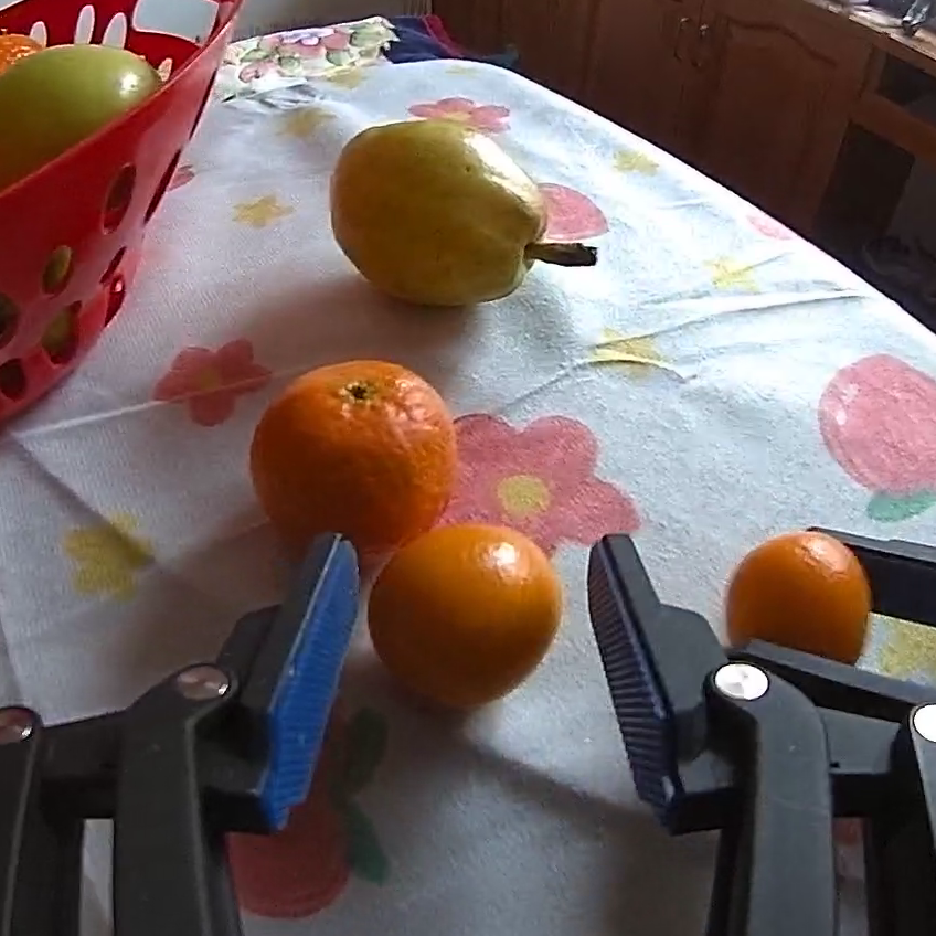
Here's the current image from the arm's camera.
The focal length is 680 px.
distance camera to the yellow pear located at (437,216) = 18.6 cm
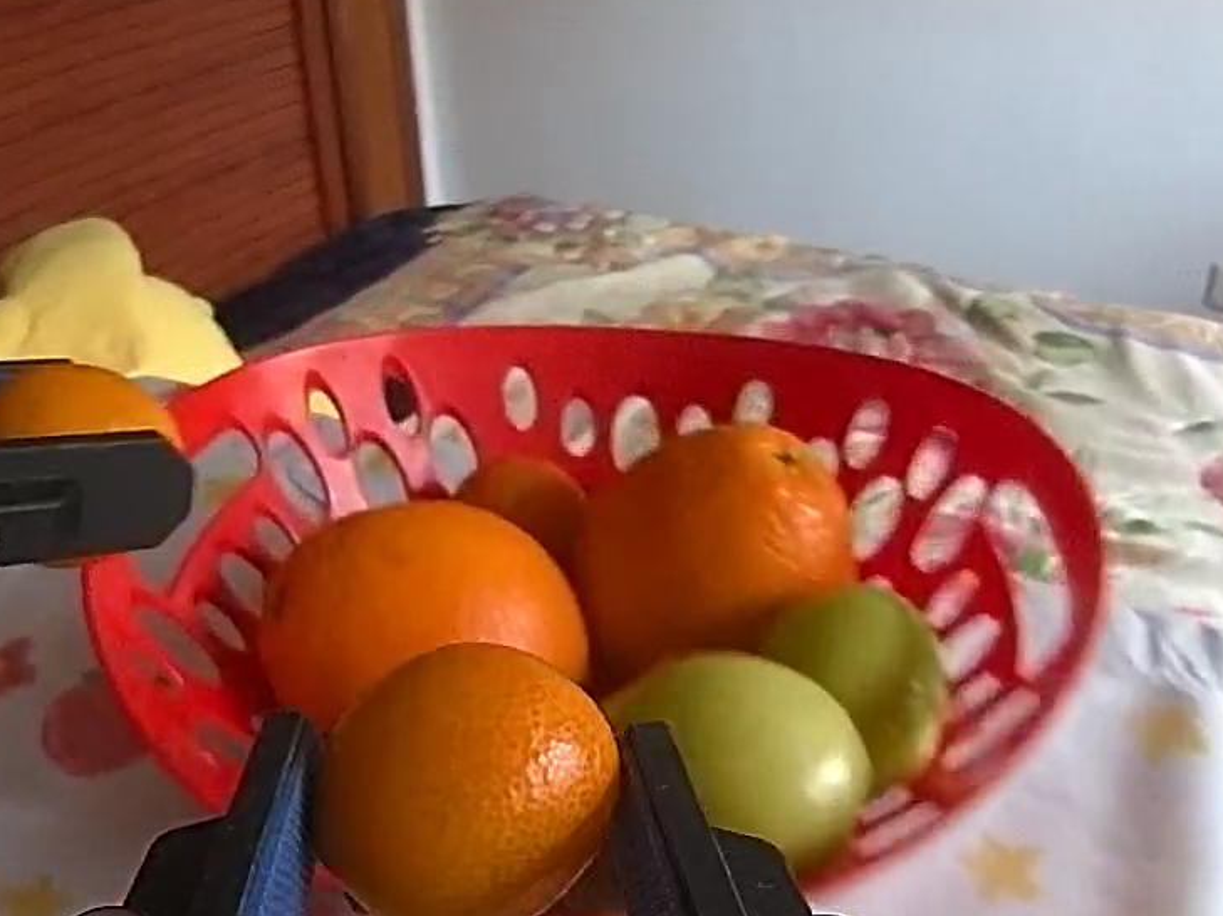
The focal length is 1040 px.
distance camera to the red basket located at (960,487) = 26.8 cm
